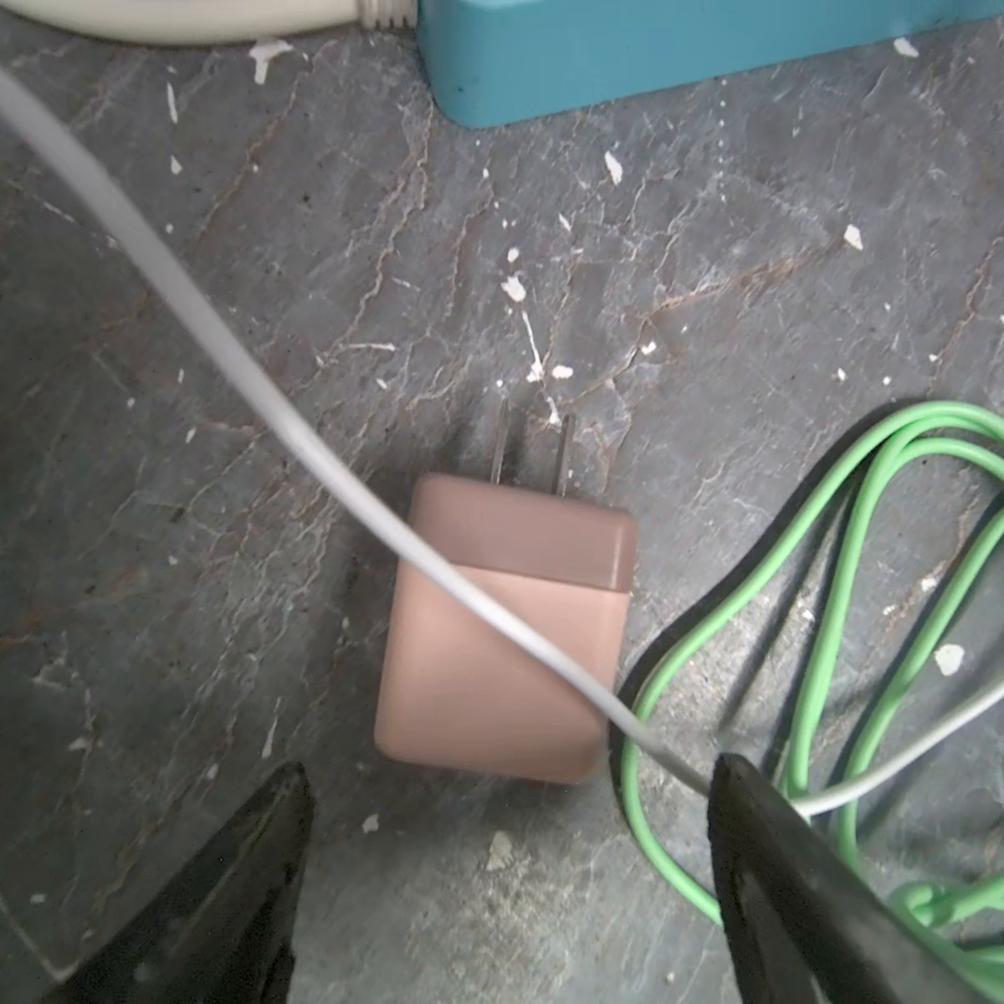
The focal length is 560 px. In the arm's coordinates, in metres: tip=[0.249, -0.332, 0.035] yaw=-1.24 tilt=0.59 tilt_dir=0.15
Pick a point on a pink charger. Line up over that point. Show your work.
Pink charger: pixel (493, 660)
Spot straight below the gripper: (512, 796)
Gap right in the image ≈ -0.004 m
Gap up in the image ≈ 0.022 m
Image right, in the arm's axes = (cos(yaw), sin(yaw)) = (cos(-1.24), sin(-1.24)) = (0.325, -0.946)
Image up, in the arm's axes = (-sin(yaw), cos(yaw)) = (0.946, 0.325)
Move = gap right × image right + gap up × image up = -0.004 × (0.325, -0.946) + 0.022 × (0.946, 0.325) = (0.020, 0.011) m
Goal = tip + move = (0.249, -0.332) + (0.020, 0.011) = (0.269, -0.321) m
Length of the move = √(0.020² + 0.011²) = 0.023 m
Lined up before the move (within 0.02 m)? 0.023 ≥ 0.02, so no
